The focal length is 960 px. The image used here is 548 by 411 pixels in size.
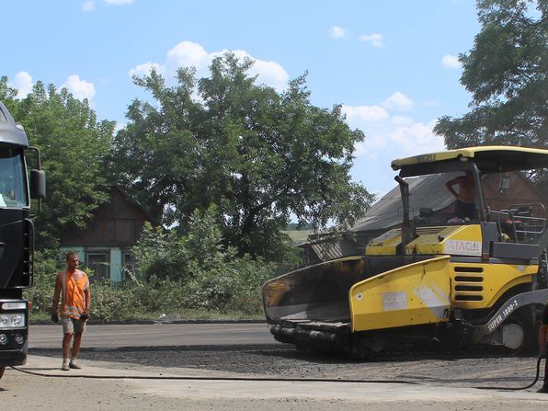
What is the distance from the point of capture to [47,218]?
4737cm

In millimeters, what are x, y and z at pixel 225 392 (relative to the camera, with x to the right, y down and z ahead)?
(-617, 2375, 12159)

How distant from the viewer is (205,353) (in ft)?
58.5

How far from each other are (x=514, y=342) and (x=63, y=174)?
113 ft

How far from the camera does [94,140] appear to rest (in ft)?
168

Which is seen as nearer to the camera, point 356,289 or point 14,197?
point 14,197

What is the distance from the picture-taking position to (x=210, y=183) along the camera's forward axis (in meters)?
46.3

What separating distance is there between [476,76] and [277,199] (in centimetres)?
1150

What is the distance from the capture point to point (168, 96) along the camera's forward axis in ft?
166

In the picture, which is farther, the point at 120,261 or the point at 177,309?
the point at 120,261

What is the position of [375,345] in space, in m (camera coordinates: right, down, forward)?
(1.70, 2.34, 15.90)

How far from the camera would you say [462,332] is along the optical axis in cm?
1610

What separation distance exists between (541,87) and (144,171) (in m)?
20.1

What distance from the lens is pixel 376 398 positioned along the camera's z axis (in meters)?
11.3

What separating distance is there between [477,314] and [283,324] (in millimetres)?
3546

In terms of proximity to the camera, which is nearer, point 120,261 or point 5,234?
point 5,234

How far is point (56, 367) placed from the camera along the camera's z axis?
15426mm

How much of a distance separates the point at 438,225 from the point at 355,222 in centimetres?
3279

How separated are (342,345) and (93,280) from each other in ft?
80.9

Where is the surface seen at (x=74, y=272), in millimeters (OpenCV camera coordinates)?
(-3040, 1041, 14985)

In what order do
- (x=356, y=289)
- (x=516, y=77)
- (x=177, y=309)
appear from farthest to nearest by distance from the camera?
(x=516, y=77), (x=177, y=309), (x=356, y=289)

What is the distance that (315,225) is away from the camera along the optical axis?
48.9 m

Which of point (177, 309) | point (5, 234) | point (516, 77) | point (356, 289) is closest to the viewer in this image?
point (5, 234)
